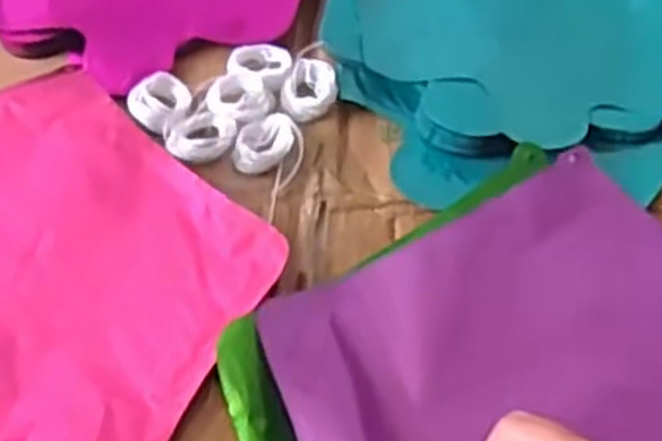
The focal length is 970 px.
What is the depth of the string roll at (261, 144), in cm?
44.8
